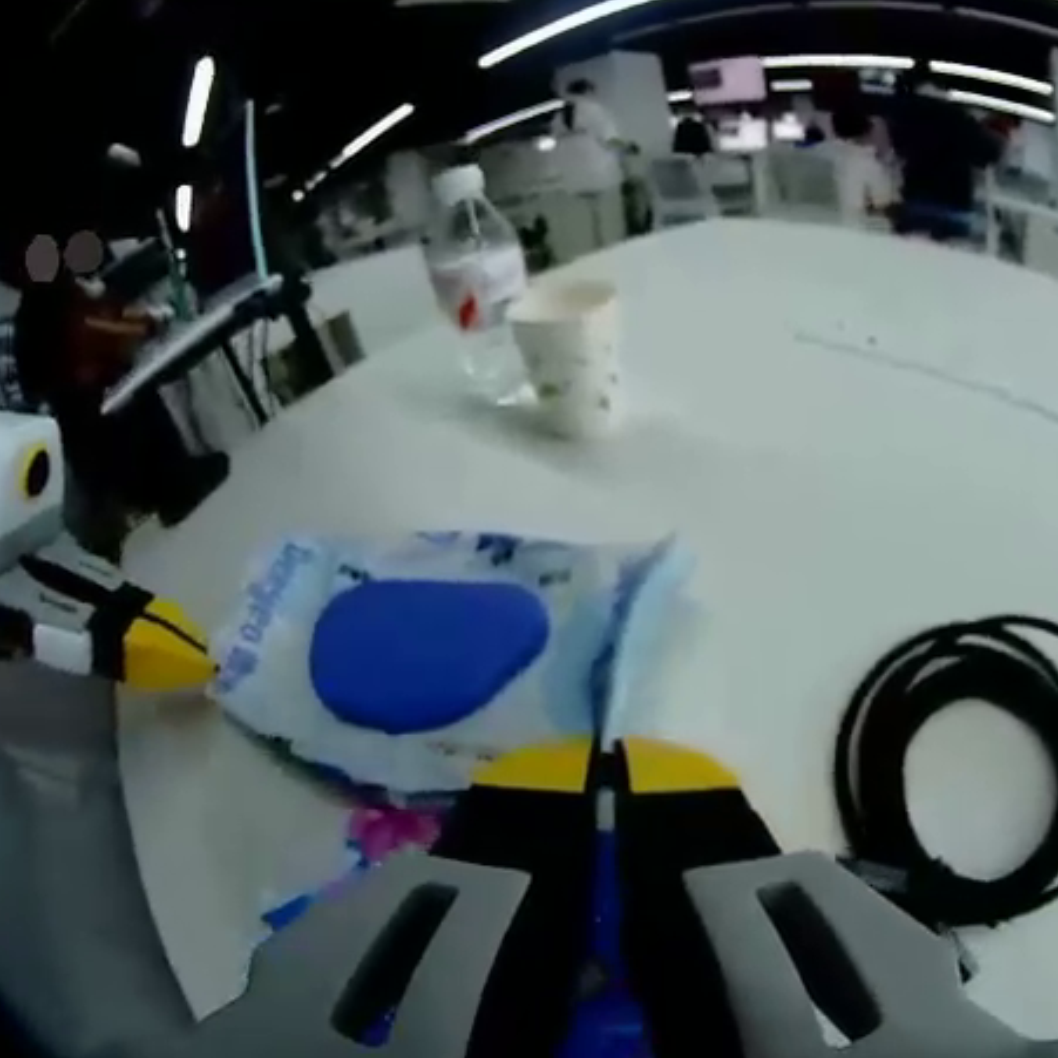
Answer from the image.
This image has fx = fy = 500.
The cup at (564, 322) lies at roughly 248 mm from the camera.
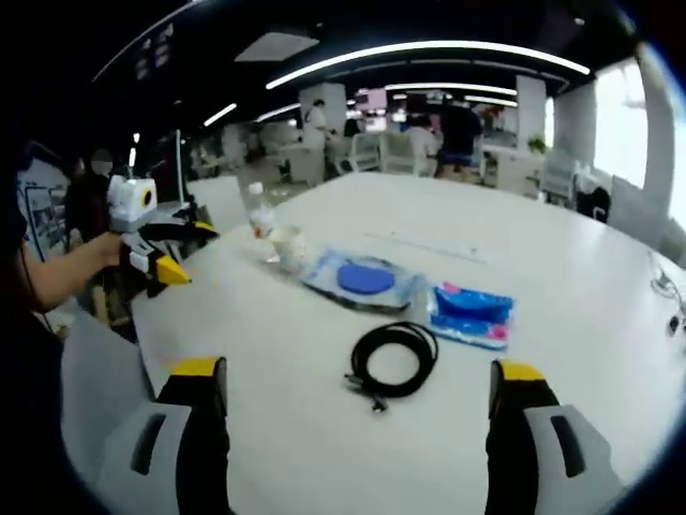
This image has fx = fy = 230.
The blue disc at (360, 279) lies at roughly 395 mm from the camera.
